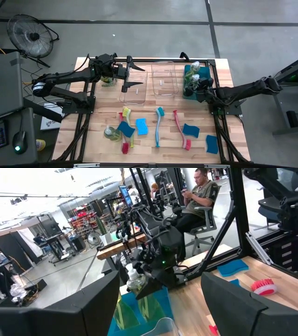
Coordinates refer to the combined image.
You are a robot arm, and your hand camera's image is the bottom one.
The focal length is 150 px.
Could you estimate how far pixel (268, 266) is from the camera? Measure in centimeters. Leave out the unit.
59.4

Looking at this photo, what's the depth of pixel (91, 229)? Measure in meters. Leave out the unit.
5.293

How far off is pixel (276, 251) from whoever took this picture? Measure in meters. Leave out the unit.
0.699

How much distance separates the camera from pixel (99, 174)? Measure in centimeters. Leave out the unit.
495.4

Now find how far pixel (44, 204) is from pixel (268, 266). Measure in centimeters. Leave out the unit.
617.5

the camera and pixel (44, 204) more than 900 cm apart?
No

